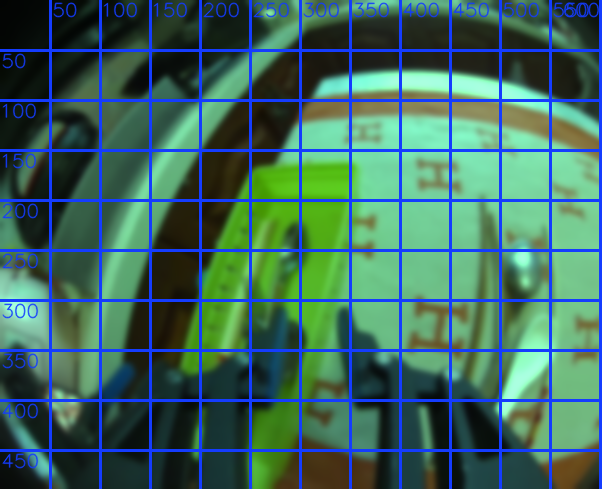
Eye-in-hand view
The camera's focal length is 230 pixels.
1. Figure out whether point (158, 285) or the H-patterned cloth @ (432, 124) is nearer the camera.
The closer one is the H-patterned cloth @ (432, 124).
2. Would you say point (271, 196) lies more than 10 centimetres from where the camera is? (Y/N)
Y
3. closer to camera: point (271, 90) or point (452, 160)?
Should be point (452, 160).
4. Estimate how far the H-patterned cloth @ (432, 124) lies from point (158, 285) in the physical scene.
My estimate is 42.5 centimetres.
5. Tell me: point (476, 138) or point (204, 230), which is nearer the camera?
It looks like point (476, 138) is nearer.
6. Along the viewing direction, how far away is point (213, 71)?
I'd estimate 42.6 centimetres.
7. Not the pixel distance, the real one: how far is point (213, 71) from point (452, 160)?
Somewhere around 61.9 centimetres.
